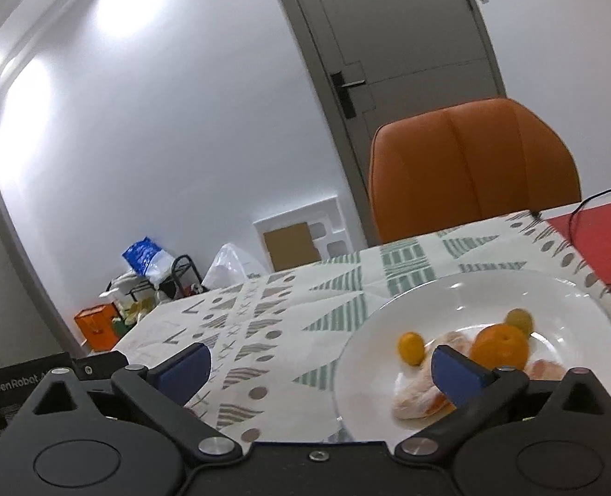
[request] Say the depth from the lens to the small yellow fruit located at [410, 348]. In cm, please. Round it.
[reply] Estimated at 26 cm.
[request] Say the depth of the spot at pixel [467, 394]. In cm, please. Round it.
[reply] Estimated at 9 cm.
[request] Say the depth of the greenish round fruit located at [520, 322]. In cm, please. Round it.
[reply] Estimated at 22 cm.
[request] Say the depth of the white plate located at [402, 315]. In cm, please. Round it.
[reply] Estimated at 29 cm.
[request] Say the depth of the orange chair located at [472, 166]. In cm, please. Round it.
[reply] Estimated at 68 cm.
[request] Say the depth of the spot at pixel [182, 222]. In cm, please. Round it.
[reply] Estimated at 191 cm.
